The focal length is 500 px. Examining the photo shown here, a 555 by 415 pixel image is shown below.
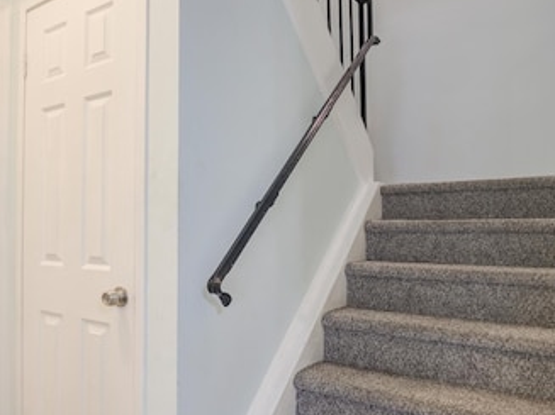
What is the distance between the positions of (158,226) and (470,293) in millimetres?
1222

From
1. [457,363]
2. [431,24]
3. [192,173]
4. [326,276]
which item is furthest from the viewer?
[431,24]

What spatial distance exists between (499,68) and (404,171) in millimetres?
763

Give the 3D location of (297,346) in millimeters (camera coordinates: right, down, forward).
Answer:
(64, 520, 1866)

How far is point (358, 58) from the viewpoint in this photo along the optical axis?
233 centimetres

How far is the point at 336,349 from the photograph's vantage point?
6.50ft

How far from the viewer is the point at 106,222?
163 cm

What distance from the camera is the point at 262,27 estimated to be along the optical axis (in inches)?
71.7

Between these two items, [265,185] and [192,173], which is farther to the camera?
[265,185]

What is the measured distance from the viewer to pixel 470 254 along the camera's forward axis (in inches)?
87.8

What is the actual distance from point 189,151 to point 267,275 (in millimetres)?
562

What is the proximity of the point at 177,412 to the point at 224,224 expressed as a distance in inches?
23.4

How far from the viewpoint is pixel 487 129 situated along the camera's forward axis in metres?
3.09

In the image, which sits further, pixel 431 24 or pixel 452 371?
pixel 431 24

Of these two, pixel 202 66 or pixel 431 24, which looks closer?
pixel 202 66

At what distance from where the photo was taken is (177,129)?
1.45 meters

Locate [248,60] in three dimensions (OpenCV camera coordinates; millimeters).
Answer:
(-112, -513, 1746)

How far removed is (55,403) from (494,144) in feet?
8.78

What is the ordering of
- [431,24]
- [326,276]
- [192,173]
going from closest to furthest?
1. [192,173]
2. [326,276]
3. [431,24]

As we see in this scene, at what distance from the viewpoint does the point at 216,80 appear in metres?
1.59

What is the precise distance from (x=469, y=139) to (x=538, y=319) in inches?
59.2

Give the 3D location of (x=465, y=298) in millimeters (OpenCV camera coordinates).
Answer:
(692, 349, 1996)

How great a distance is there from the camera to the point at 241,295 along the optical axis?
166 cm
